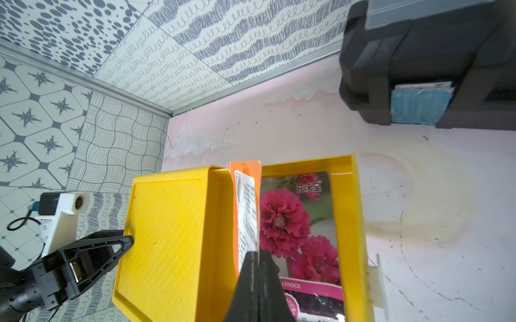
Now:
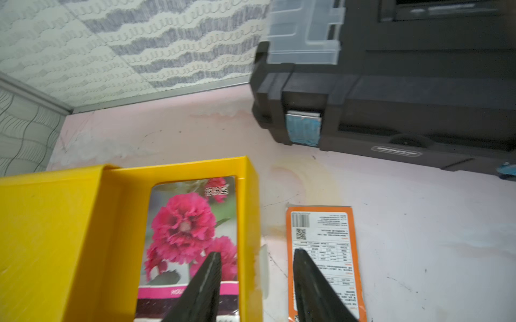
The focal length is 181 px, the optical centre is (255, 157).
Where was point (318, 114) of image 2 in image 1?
[448, 83]
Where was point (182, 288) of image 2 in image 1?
[282, 281]
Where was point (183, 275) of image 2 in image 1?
[282, 269]
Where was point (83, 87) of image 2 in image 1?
[177, 93]
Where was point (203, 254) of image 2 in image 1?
[300, 251]
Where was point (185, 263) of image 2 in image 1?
[282, 257]
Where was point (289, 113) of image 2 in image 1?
[397, 87]
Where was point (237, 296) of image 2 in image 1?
[342, 302]
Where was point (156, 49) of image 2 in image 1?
[229, 45]
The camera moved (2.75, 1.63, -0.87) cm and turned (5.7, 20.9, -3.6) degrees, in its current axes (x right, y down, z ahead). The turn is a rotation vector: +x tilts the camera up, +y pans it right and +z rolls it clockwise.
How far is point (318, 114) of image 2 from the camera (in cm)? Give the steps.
In image 1: (448, 83)
Lens distortion: small
With the camera's turn undone = (448, 83) rotated by (-5.7, -20.9, 3.6) degrees = (343, 125)
Parallax in x = 343 - 318 = 25 px
Pixels from centre = 343 - 255 = 88 px
Depth = (focal length * move right - pixels from centre * move ahead) / parallax = (181 * 2.75 - 88 * (-0.87)) / 25 = (497.75 - (-76.56)) / 25 = 574.31 / 25 = 23.0 cm
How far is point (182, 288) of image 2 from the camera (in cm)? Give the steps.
In image 1: (282, 281)
Lens distortion: small, but non-square pixels can throw off triangulation
Estimated depth: about 18.6 cm
